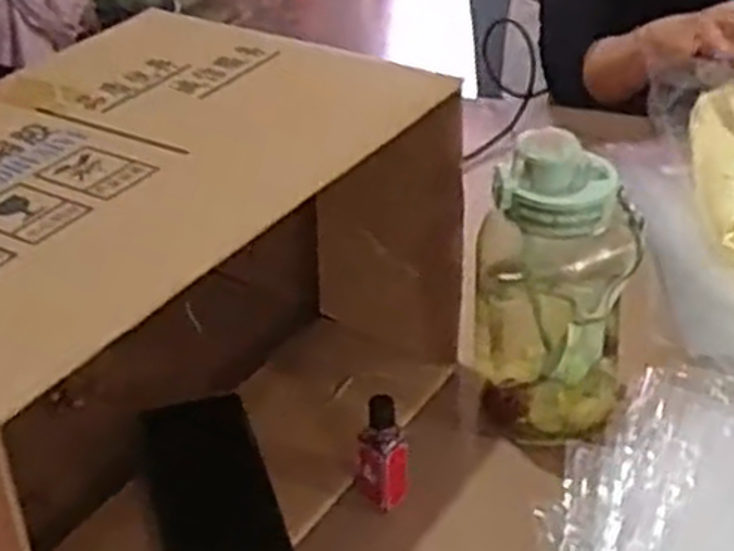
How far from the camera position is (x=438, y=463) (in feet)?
2.355

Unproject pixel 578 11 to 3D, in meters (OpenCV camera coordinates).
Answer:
(0.256, -0.319, 1.248)

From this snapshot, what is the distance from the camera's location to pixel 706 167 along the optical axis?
0.943 metres

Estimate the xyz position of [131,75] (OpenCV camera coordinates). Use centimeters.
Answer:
(-15.7, -13.3, 68.5)

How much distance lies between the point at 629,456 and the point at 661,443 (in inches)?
0.97

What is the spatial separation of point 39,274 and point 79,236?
0.030 metres

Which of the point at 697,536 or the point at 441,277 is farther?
the point at 441,277

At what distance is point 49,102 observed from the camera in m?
0.647

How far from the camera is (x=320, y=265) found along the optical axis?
781 mm

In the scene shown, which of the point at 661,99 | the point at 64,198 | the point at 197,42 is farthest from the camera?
the point at 661,99

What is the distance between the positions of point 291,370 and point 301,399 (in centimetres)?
2.4

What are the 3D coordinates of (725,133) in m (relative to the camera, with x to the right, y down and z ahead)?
(0.343, -0.135, 0.975)

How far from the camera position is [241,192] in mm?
640

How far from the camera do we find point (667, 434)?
0.642 m

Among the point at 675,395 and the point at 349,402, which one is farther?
the point at 349,402

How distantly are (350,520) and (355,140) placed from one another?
26.2cm

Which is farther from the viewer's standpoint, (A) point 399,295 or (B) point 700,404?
(A) point 399,295

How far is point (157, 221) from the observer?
1.927 ft

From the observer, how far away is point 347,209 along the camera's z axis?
2.451ft

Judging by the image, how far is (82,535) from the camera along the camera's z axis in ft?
2.124

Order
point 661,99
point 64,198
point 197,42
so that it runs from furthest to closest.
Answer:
point 661,99 > point 197,42 > point 64,198

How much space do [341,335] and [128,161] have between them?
0.236 meters

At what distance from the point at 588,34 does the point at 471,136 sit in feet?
0.734
